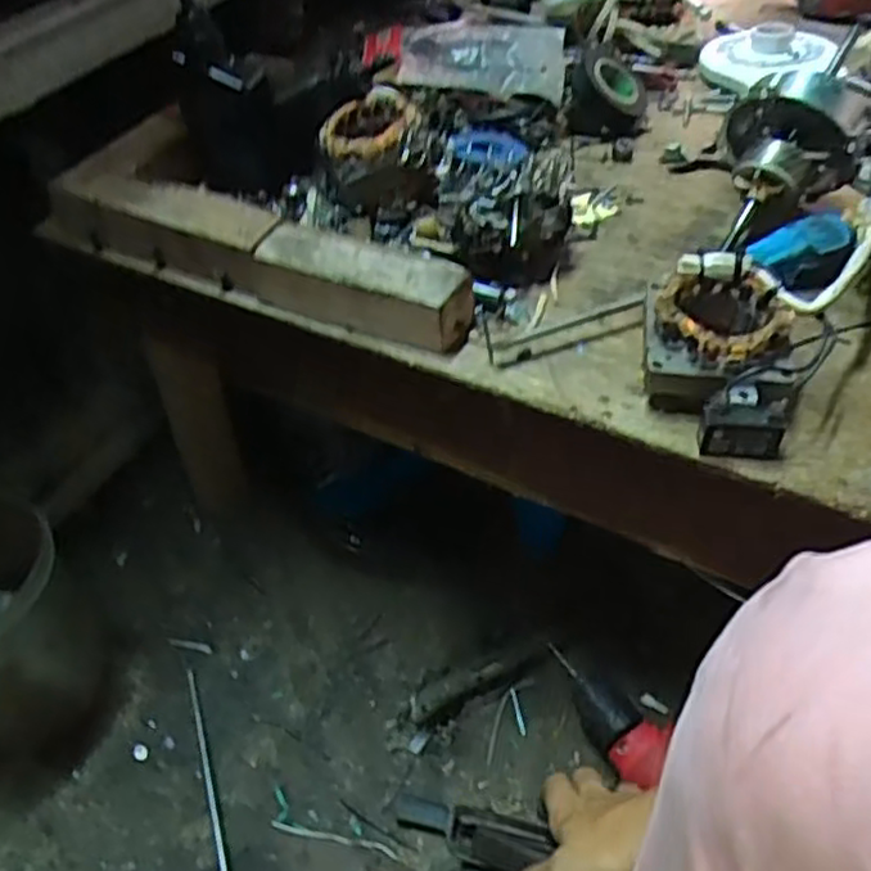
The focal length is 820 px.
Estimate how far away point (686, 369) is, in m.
0.40
